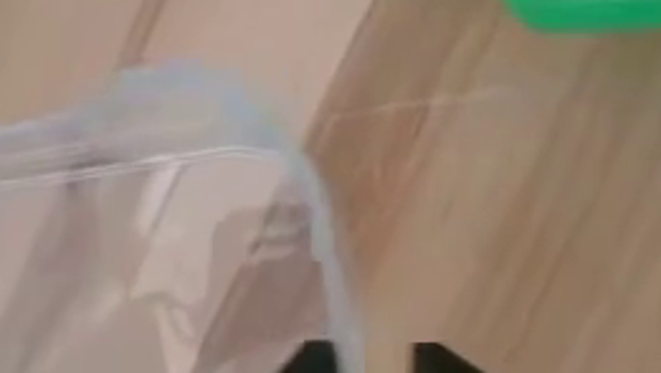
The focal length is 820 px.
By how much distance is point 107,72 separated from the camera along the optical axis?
0.19 metres

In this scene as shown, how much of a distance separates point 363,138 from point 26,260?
0.09 m

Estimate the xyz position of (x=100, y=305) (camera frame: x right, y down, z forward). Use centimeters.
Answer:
(-5.6, 2.9, 19.4)

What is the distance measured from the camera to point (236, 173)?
0.621ft

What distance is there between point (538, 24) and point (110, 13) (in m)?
0.10

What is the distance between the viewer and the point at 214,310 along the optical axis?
0.19 meters

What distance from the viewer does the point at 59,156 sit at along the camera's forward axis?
0.19 m

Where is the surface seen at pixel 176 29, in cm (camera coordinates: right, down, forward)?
(-3.6, -3.6, 18.9)

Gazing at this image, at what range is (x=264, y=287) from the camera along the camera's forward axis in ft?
0.62

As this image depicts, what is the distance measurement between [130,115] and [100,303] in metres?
0.05

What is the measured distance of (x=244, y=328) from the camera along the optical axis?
0.19 meters

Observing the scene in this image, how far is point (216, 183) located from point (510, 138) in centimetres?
6.7

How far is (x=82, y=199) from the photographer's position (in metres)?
0.19

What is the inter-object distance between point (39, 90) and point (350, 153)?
75mm

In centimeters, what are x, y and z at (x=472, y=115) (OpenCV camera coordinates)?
(3.1, -1.5, 18.4)

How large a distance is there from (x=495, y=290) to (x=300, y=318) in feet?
0.15

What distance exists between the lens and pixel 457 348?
0.19 m

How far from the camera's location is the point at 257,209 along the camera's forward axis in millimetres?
189
